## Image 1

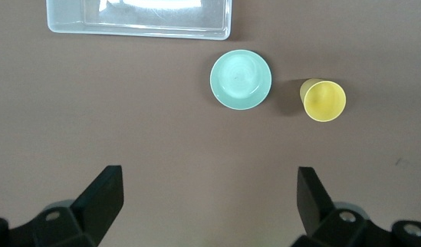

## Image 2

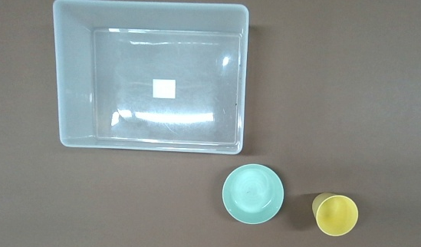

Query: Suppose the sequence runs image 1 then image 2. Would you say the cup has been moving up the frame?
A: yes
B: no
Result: B: no
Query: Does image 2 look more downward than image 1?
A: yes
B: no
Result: B: no
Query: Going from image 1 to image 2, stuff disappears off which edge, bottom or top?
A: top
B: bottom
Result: B: bottom
